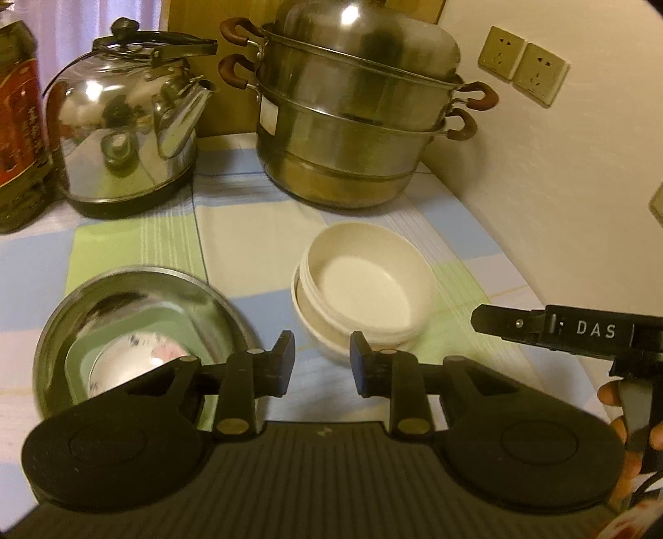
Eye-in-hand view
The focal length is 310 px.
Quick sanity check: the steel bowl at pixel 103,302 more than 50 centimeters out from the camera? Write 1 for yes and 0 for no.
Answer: 0
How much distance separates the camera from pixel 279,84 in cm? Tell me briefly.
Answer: The depth is 32.2 centimeters.
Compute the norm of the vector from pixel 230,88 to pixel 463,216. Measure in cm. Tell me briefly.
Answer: It's about 47.2 centimeters.
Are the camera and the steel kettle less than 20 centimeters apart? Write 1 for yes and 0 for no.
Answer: 0
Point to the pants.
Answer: I can't see the pants here.
